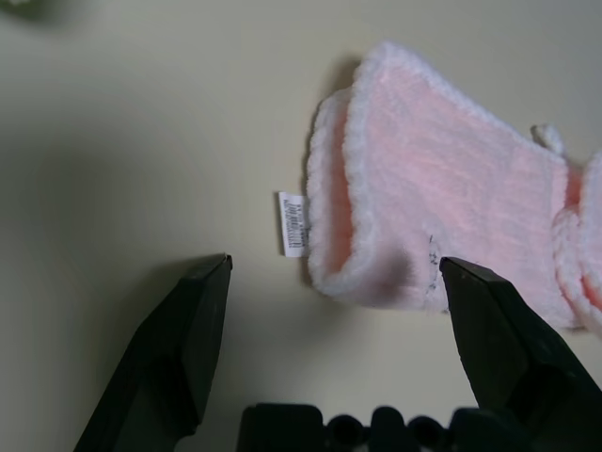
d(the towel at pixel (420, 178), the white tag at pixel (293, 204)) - 7 cm
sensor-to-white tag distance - 15 cm
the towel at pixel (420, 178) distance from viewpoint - 18 cm
